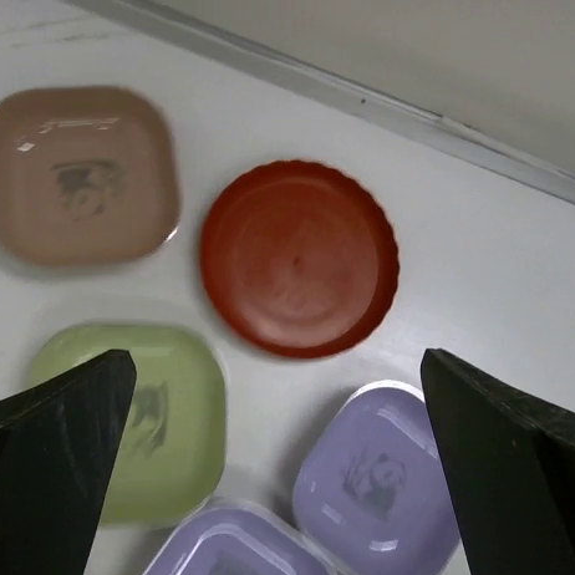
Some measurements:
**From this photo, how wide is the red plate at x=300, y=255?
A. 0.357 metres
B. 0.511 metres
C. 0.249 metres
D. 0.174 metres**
D

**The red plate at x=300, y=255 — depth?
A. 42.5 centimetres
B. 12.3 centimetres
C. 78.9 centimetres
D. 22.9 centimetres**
A

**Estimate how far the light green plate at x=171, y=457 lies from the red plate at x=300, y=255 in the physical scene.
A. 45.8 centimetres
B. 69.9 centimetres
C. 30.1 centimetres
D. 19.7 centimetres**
D

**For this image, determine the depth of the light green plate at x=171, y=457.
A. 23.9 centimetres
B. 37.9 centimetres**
B

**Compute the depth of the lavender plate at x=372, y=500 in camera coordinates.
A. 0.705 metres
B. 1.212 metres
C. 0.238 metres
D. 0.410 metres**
D

